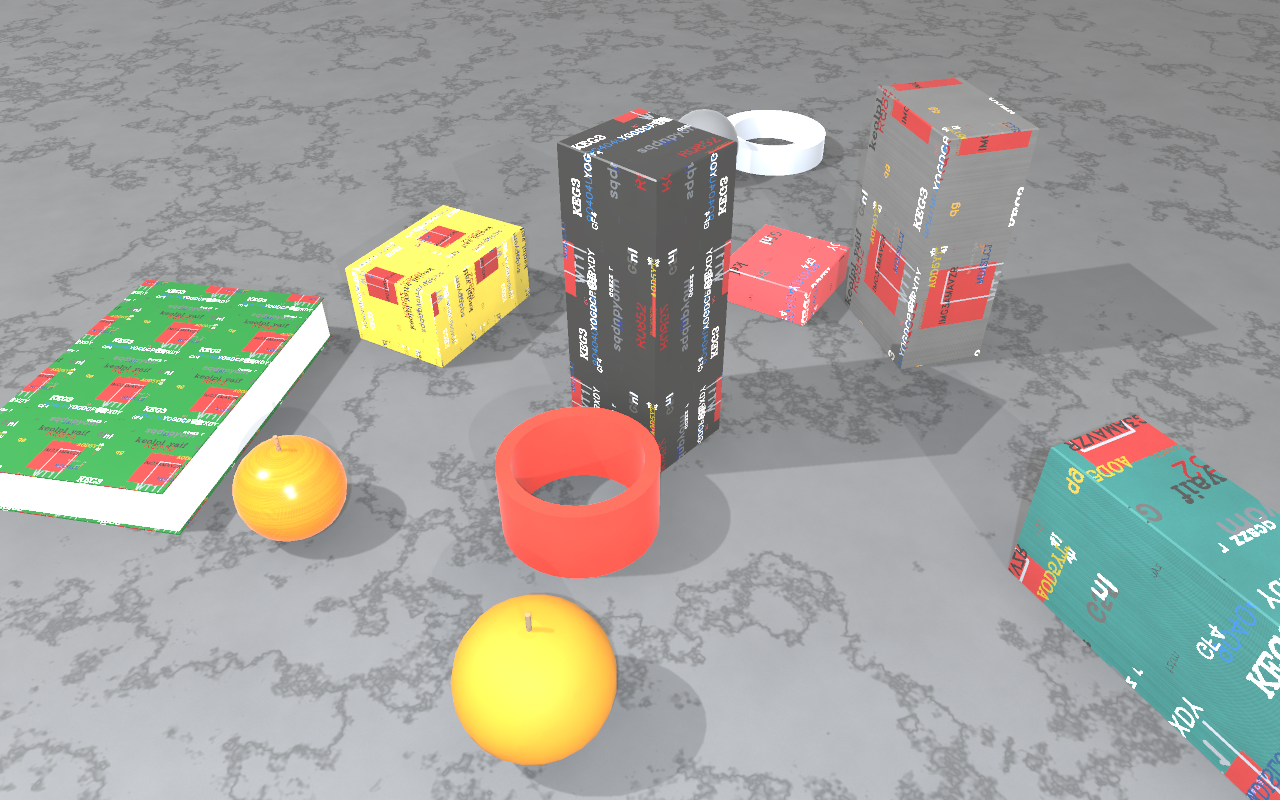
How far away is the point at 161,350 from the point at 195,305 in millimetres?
56

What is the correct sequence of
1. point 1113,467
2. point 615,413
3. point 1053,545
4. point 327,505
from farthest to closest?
point 615,413 → point 327,505 → point 1053,545 → point 1113,467

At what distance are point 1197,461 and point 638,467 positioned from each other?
292 mm

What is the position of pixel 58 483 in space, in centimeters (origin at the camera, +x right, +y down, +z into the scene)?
(-33.7, 4.8, 55.0)

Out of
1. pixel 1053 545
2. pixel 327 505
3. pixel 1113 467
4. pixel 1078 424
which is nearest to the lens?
pixel 1113 467

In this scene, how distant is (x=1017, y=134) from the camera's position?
1.921 ft

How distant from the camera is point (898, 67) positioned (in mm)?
1175

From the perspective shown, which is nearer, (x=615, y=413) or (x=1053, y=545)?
(x=1053, y=545)

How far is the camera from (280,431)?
63.0cm

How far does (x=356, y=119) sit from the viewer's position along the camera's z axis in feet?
3.441

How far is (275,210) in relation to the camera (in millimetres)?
879

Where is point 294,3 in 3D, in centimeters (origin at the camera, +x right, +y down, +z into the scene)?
(-50.7, -58.2, 139.4)

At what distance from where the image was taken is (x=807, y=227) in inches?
33.49

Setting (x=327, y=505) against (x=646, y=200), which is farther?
(x=327, y=505)

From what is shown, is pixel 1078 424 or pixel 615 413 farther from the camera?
pixel 1078 424

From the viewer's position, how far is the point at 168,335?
0.658 m

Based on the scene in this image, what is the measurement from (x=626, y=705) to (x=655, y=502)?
0.117m

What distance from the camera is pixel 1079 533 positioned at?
475 millimetres

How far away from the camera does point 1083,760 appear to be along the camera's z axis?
442 mm

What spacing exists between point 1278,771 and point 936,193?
1.170ft

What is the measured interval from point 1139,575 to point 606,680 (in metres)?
0.255

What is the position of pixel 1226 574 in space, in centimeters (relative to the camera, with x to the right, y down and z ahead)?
(25.3, 7.5, 41.0)

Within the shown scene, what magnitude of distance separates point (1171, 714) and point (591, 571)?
29.6cm
